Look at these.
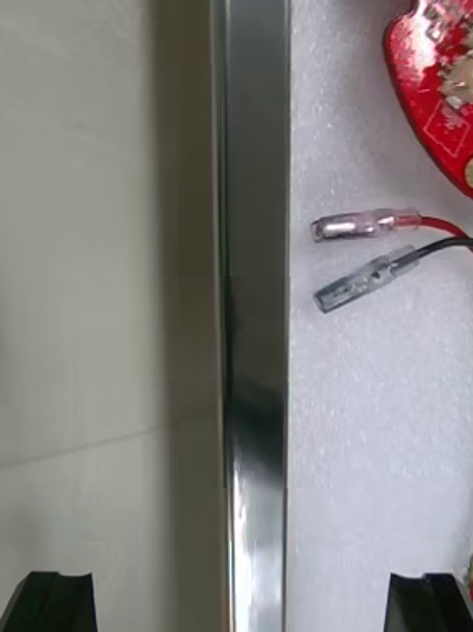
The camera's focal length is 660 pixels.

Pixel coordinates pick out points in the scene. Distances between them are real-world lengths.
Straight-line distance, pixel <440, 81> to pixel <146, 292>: seven centimetres.
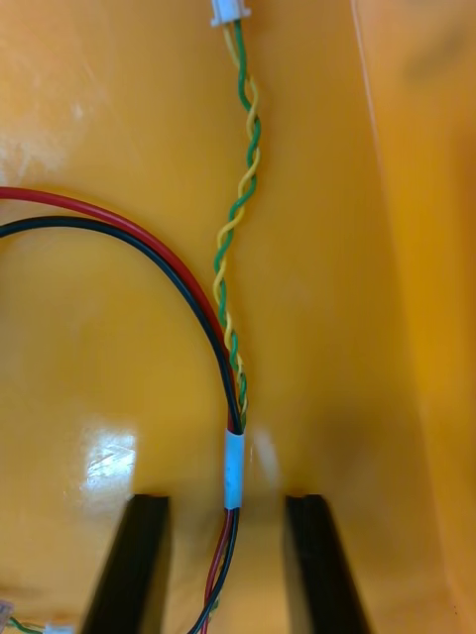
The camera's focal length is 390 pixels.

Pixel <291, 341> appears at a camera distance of ten centimetres.
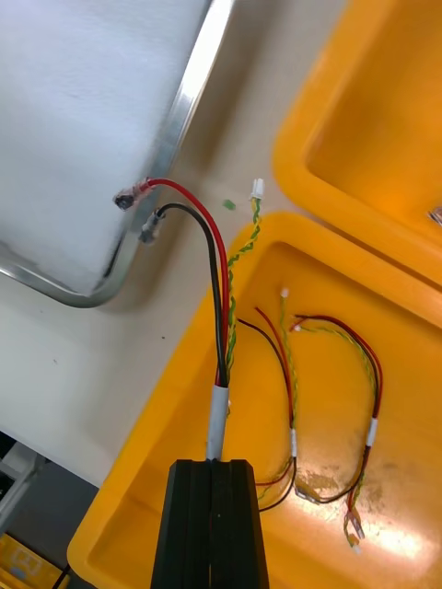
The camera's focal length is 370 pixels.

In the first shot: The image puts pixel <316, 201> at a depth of fourteen centimetres.
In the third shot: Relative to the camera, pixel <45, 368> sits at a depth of thirty-one centimetres.
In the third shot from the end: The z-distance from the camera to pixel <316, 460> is sixteen centimetres.
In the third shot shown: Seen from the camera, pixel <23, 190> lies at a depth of twenty-five centimetres.
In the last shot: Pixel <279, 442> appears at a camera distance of twenty-eight centimetres.
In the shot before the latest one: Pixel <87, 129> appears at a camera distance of eight centimetres.
